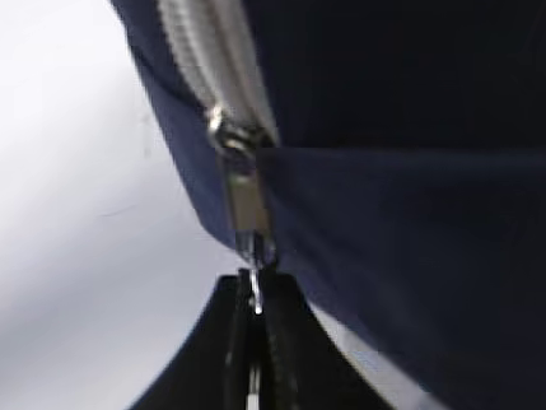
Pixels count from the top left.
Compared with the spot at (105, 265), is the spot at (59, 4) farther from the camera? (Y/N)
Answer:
Y.
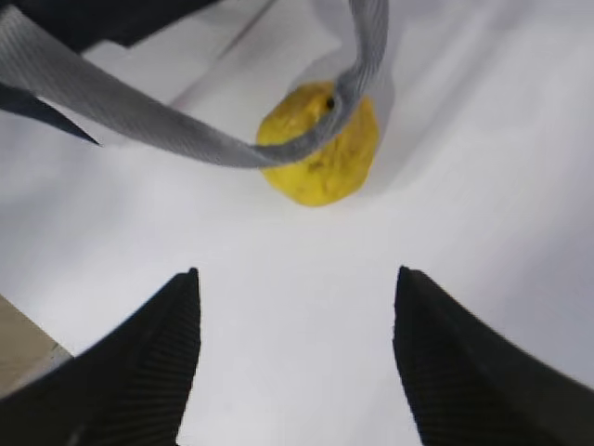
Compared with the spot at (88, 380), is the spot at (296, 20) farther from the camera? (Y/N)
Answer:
Y.
